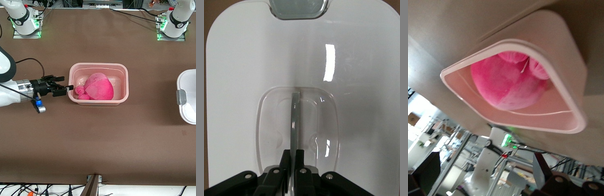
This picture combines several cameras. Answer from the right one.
Question: What distance separates the spot at pixel [432, 155] from the tub at [563, 122] (meters)?
Answer: Approximately 0.284 metres.

Question: Which sits in front relative to the camera, the spot at pixel [432, 155] or the tub at [563, 122]?
Answer: The spot at pixel [432, 155].

Question: What's the distance to the spot at pixel [465, 41] from the camera position (meters)?
Answer: Approximately 0.478 metres.

Question: The spot at pixel [498, 145] is it farther from camera than the spot at pixel [583, 96]?
Answer: Yes.

